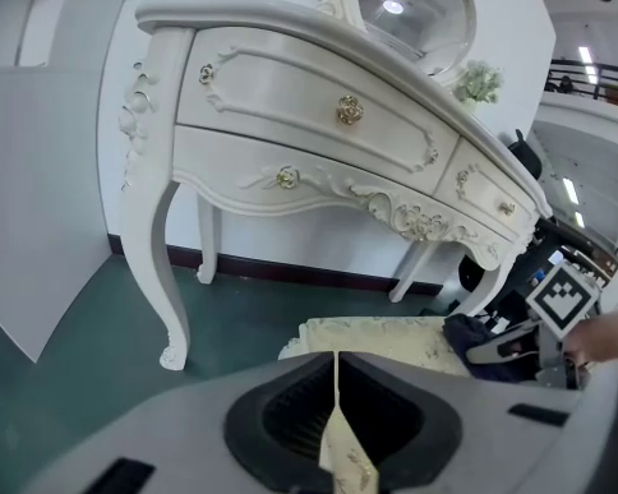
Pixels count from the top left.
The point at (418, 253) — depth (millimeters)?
844

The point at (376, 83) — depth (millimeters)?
190

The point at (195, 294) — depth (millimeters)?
719

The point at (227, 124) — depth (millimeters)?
193

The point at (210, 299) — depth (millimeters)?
722

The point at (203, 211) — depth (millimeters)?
593

